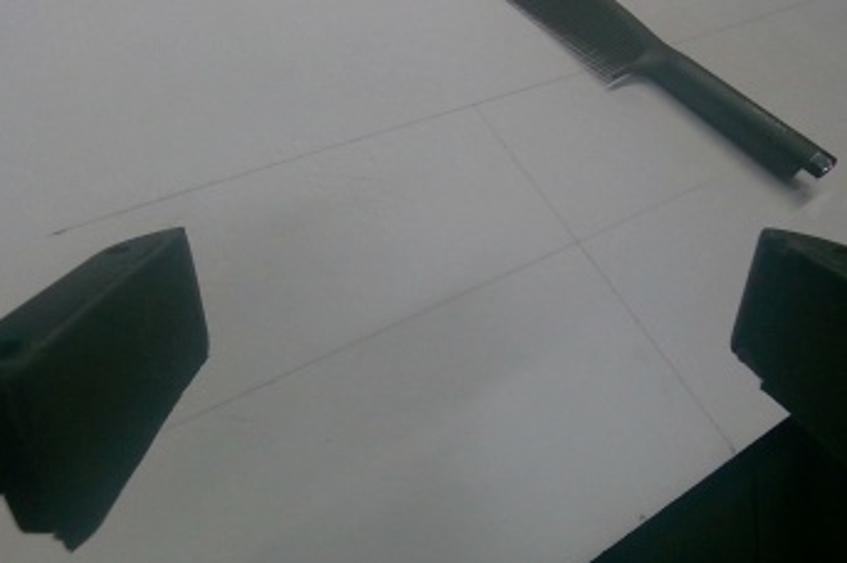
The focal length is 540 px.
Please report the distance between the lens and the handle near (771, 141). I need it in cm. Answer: Around 27.6 cm.
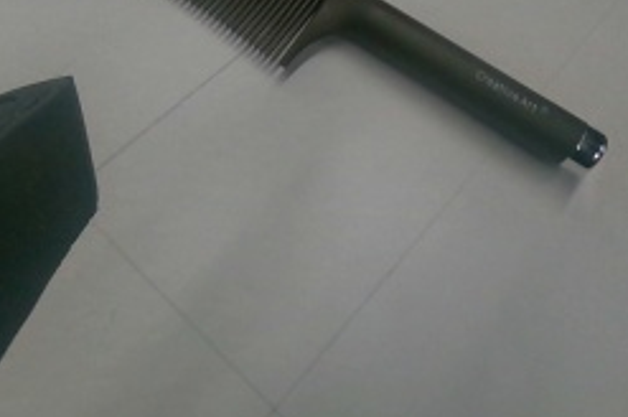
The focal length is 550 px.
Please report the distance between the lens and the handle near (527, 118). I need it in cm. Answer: Around 19.8 cm.
